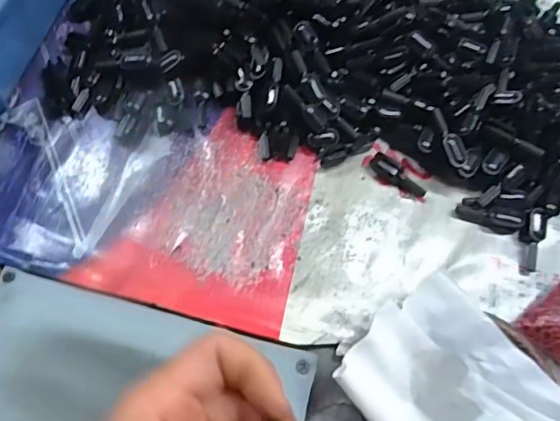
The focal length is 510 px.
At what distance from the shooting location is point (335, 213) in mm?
357

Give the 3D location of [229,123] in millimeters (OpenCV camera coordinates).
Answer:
(-37, -64, 368)

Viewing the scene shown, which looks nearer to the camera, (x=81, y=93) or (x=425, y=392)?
(x=425, y=392)

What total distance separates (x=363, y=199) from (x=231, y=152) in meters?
0.099

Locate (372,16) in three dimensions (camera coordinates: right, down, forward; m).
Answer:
(0.066, -0.138, 0.358)

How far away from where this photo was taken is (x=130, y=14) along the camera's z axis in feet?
1.237

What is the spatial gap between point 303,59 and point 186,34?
8.8 cm

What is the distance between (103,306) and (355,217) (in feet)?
0.574

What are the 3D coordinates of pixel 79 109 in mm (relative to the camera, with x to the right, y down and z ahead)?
(-148, -74, 362)

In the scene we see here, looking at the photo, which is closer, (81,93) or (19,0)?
(19,0)

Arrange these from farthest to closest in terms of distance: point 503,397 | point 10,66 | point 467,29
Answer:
point 467,29
point 10,66
point 503,397

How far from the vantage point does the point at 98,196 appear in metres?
0.344

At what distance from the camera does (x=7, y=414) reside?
0.286 meters

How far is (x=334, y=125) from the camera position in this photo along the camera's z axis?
36.4 centimetres

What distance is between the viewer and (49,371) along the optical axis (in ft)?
0.969

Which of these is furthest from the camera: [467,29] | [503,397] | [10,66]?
[467,29]

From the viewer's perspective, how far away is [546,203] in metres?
0.363

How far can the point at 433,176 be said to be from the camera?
1.234ft

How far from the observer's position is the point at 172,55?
0.366 metres

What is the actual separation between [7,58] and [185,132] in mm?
132

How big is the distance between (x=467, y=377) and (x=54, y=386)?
24.2 centimetres

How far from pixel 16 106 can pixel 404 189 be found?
28.9 cm

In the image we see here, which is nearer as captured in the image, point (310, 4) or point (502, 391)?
point (502, 391)
